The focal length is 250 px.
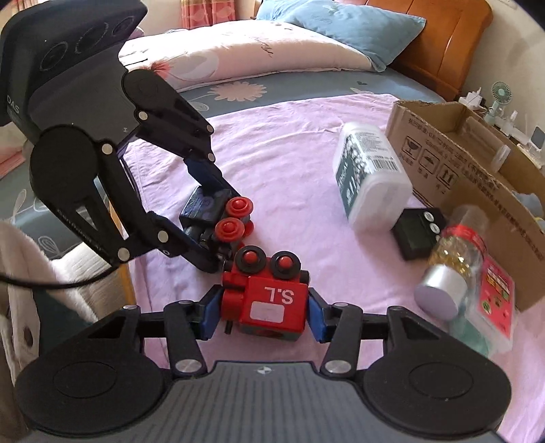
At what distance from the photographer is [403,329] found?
0.232ft

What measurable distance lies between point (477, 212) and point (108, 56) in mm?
295

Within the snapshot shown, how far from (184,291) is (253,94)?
0.541 m

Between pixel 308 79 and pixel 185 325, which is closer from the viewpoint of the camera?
pixel 185 325

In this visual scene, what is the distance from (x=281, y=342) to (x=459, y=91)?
46.51 inches

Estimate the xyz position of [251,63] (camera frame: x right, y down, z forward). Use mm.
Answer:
(-33, -462, 576)

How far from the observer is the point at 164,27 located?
6.037 feet

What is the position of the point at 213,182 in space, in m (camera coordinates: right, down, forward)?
(-0.038, -0.038, 0.185)

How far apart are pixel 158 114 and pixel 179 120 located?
0.017 metres

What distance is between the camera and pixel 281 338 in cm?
12.6

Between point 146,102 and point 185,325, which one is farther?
point 146,102

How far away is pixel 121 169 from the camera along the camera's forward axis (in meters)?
0.125

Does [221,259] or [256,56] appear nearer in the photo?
[221,259]

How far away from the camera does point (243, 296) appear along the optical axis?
12.6 centimetres

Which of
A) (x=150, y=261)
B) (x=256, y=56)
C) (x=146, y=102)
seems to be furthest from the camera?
(x=256, y=56)

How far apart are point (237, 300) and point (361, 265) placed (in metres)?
0.106

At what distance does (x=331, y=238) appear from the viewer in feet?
0.651

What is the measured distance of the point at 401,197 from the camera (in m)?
0.167

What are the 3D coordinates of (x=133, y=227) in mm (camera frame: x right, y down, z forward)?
(-72, -3, 129)

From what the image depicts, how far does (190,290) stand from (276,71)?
0.721 meters

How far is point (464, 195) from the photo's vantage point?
18.1 cm

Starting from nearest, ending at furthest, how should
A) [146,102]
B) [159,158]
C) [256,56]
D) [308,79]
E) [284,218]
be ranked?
1. [146,102]
2. [284,218]
3. [159,158]
4. [256,56]
5. [308,79]

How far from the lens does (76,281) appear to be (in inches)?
8.43
